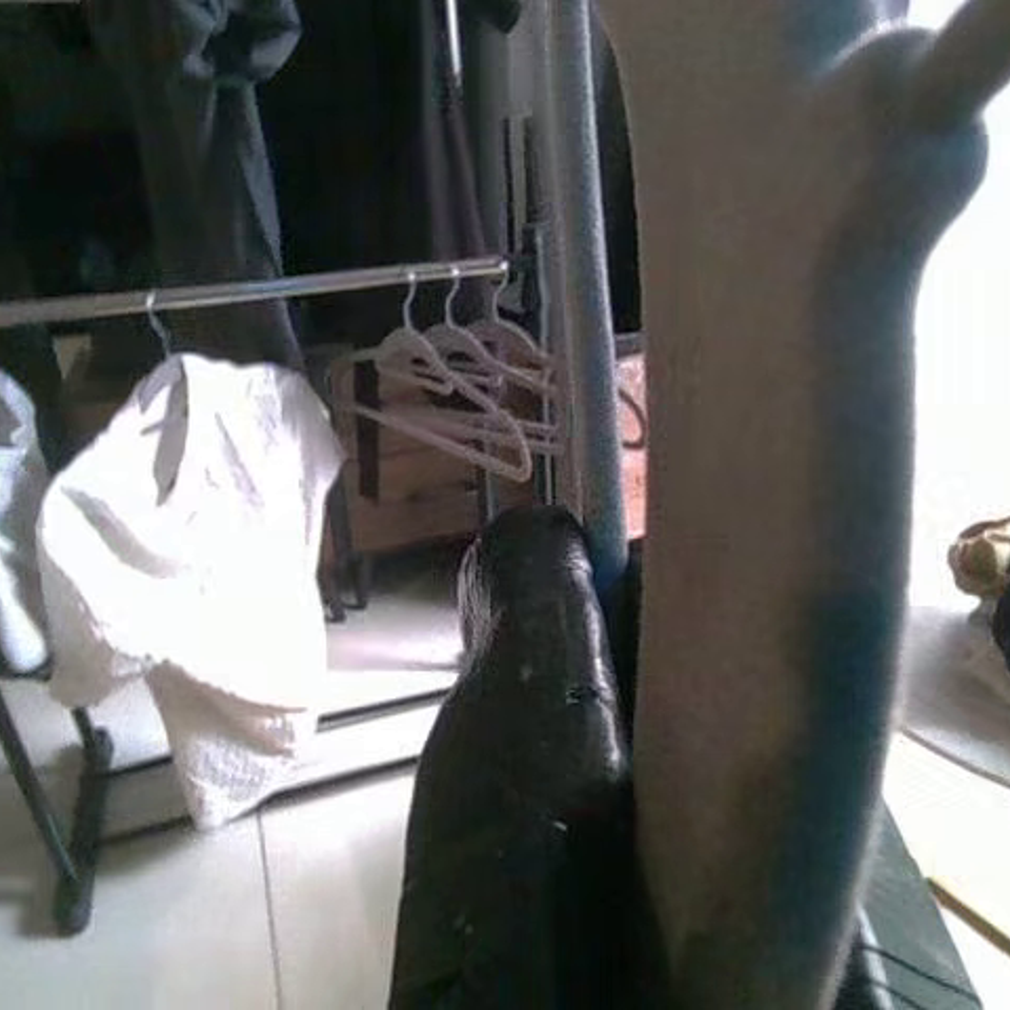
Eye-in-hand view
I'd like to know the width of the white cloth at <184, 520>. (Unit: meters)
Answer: 0.285 meters.
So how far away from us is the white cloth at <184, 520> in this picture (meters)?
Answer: 0.856 meters.
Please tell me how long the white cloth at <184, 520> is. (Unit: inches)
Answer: 15.8 inches.
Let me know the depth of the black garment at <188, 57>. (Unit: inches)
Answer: 34.3 inches.
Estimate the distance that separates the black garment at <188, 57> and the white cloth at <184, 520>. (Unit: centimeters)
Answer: 47.8 centimeters.
